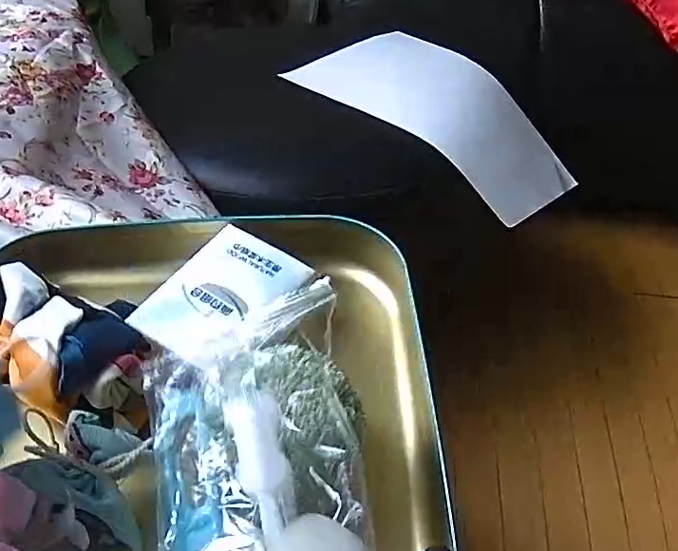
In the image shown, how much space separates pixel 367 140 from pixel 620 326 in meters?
0.457

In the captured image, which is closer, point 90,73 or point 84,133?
point 84,133

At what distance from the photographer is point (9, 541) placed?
16.7 centimetres

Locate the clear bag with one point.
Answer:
(240,521)

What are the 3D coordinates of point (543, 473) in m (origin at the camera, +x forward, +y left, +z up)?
(0.681, -0.211, -0.194)

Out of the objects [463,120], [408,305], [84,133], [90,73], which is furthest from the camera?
[463,120]

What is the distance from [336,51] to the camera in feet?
2.294

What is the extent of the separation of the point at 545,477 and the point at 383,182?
0.349 metres

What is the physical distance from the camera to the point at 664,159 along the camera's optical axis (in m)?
0.868

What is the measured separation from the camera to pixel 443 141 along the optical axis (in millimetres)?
588

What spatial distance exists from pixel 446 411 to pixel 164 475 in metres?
0.556

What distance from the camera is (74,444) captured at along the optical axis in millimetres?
223

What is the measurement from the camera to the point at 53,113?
0.462 m

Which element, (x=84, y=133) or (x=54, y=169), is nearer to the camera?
(x=54, y=169)

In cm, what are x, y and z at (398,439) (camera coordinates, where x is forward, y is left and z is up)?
(26.9, -2.4, -6.3)

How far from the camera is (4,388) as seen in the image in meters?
0.206

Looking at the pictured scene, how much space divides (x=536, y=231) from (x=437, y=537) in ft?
2.565

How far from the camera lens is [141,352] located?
0.256m
